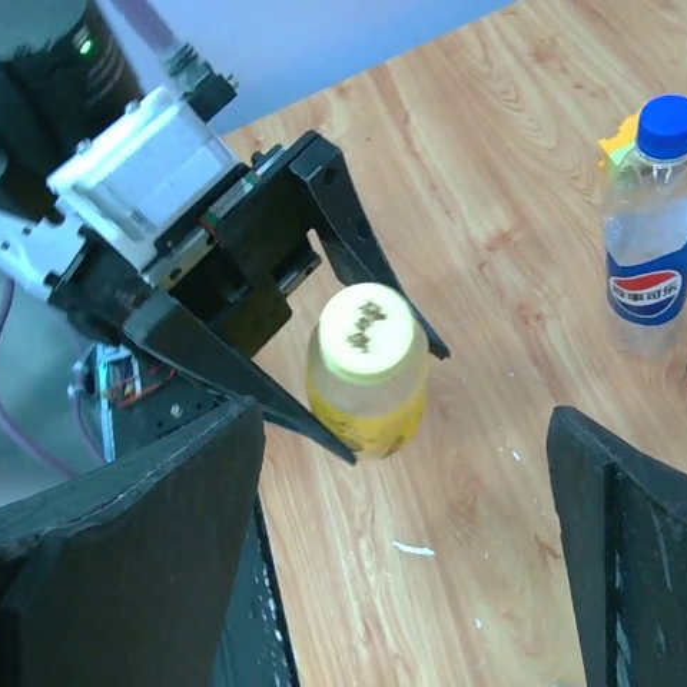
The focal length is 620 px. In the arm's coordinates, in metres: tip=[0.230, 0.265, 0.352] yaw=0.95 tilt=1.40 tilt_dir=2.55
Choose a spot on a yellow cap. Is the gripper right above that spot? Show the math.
Yellow cap: at (368, 332)
Going straight down, the gripper lands at: (516, 598)
Gap right in the image: about -0.016 m
Gap up in the image: about 0.036 m
Image right, in the arm's axes = (cos(yaw), sin(yaw)) = (cos(0.95), sin(0.95)) = (0.582, 0.813)
Image up, in the arm's axes = (-sin(yaw), cos(yaw)) = (-0.813, 0.582)
Move = gap right * image right + gap up * image up = -0.016 * (0.582, 0.813) + 0.036 * (-0.813, 0.582) = (-0.039, 0.008) m
New position = tip + move = (0.230, 0.265) + (-0.039, 0.008) = (0.191, 0.273) m
Length of the move = sqrt((-0.039)^2 + 0.008^2) = 0.040 m
Lined up (within 0.02 m)? 0.040 >= 0.02, so no
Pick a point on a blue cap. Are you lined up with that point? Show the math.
Blue cap: at (667, 132)
Going straight down, the gripper lands at: (516, 598)
Gap right in the image: about 0.110 m
Gap up in the image: about 0.185 m
Image right, in the arm's axes = (cos(yaw), sin(yaw)) = (cos(0.95), sin(0.95)) = (0.582, 0.813)
Image up, in the arm's axes = (-sin(yaw), cos(yaw)) = (-0.813, 0.582)
Move = gap right * image right + gap up * image up = 0.110 * (0.582, 0.813) + 0.185 * (-0.813, 0.582) = (-0.086, 0.197) m
New position = tip + move = (0.230, 0.265) + (-0.086, 0.197) = (0.144, 0.462) m
Length of the move = sqrt((-0.086)^2 + 0.197^2) = 0.215 m
Lined up (within 0.02 m)? 0.215 >= 0.02, so no
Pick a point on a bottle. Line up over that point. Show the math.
Bottle: at (663, 185)
Going straight down, the gripper lands at: (516, 598)
Gap right in the image: about 0.110 m
Gap up in the image: about 0.181 m
Image right, in the arm's axes = (cos(yaw), sin(yaw)) = (cos(0.95), sin(0.95)) = (0.582, 0.813)
Image up, in the arm's axes = (-sin(yaw), cos(yaw)) = (-0.813, 0.582)
Move = gap right * image right + gap up * image up = 0.110 * (0.582, 0.813) + 0.181 * (-0.813, 0.582) = (-0.083, 0.195) m
New position = tip + move = (0.230, 0.265) + (-0.083, 0.195) = (0.147, 0.460) m
Length of the move = sqrt((-0.083)^2 + 0.195^2) = 0.212 m
Already lined up (within 0.02 m)? 0.212 >= 0.02, so no
